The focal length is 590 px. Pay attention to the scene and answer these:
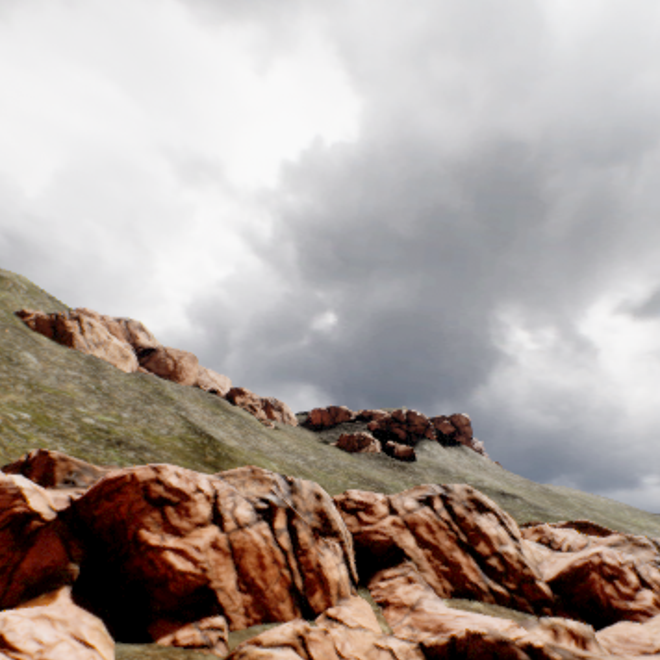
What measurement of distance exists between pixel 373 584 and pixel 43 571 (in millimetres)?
18801

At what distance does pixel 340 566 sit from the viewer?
31796 millimetres

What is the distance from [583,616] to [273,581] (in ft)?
73.9

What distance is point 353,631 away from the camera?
25.5 m

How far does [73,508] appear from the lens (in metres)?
27.3

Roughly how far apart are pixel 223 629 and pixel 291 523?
7220mm

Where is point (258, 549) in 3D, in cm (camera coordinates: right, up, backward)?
(-348, -1100, -2817)

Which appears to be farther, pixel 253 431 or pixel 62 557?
pixel 253 431

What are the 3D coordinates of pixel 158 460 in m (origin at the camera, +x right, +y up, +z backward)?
(-15.11, -12.05, -52.54)

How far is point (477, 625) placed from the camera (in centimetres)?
2653

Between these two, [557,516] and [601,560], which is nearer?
[601,560]

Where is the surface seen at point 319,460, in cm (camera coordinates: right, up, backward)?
(-116, -1738, -7491)

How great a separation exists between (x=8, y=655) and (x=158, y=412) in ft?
168

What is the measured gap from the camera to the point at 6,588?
23.1 meters

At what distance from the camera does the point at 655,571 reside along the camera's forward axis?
39.0 m

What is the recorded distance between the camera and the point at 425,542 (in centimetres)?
3825

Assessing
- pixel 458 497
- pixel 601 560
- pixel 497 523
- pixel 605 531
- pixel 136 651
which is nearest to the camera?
pixel 136 651

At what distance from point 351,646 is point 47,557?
1350 cm

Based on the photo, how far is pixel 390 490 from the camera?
67.1 meters

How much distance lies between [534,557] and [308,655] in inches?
1085

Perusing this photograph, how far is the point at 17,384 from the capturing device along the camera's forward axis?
59980mm

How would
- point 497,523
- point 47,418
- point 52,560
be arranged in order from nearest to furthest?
1. point 52,560
2. point 497,523
3. point 47,418

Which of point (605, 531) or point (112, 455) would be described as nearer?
point (112, 455)
